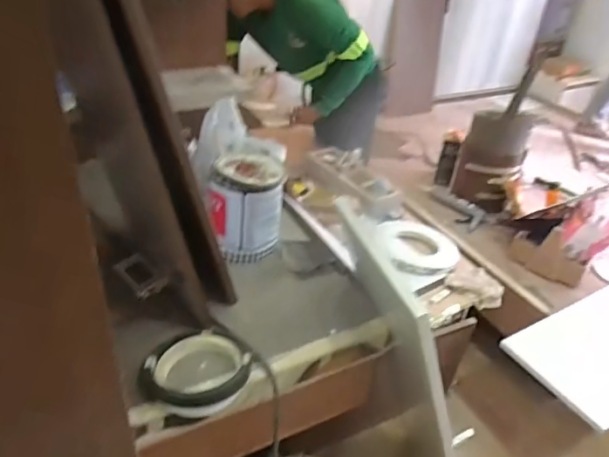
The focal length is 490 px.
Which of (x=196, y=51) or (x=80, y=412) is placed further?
(x=196, y=51)

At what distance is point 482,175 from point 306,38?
99.3cm

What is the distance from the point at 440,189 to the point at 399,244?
895mm

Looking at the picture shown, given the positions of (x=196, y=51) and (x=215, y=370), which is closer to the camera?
(x=215, y=370)

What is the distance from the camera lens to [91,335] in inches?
25.56

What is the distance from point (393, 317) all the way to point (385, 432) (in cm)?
69.7

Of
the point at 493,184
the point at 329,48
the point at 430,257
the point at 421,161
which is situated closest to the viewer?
the point at 430,257

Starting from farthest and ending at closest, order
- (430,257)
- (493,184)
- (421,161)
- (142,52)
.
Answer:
(421,161) → (493,184) → (430,257) → (142,52)

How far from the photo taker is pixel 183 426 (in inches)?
32.81

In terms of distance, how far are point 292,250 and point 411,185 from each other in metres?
1.433

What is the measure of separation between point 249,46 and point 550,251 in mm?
1734

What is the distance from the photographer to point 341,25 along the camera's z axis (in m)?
1.773

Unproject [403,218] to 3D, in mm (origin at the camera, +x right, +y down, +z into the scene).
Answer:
(346, -35, 1726)

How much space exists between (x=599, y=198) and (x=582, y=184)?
0.651 meters

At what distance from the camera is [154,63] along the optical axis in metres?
0.670

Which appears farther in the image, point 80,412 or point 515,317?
point 515,317

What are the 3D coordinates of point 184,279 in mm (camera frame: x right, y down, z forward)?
(-209, 89, 861)

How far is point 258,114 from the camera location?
2.498 meters

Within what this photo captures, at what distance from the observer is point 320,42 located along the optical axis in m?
1.817

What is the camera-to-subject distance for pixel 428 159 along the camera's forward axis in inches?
110.22

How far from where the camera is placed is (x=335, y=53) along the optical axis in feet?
6.007

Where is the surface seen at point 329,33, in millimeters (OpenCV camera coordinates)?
(90, -707, 1792)

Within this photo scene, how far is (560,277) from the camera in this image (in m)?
1.847
